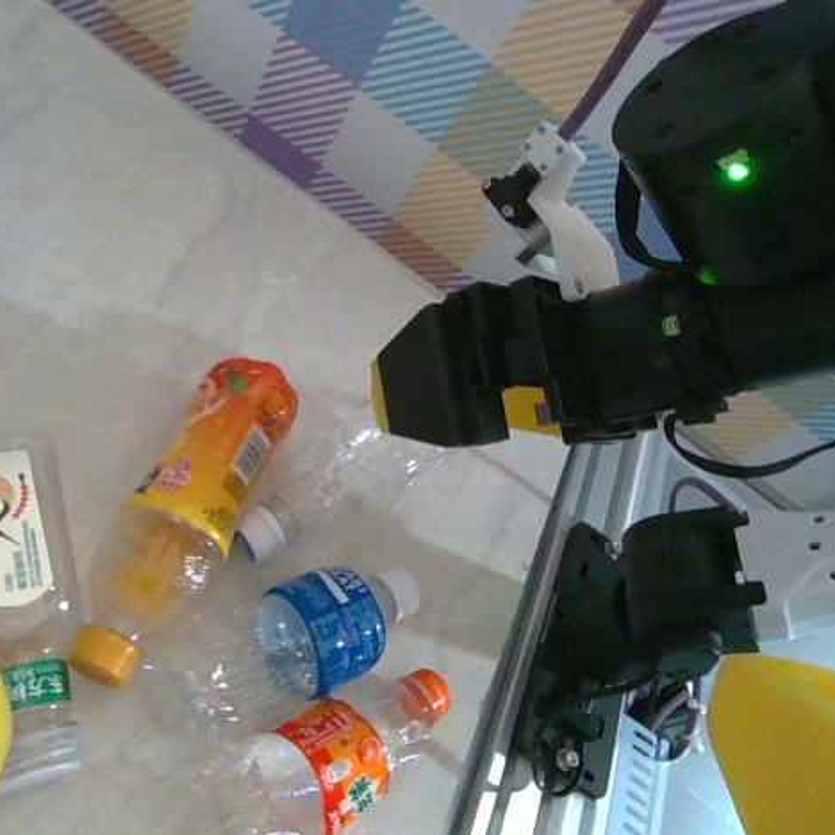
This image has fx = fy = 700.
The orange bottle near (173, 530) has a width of 5.7 cm.
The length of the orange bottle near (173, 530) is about 20.3 cm.
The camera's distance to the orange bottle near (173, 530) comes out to 36.3 cm.
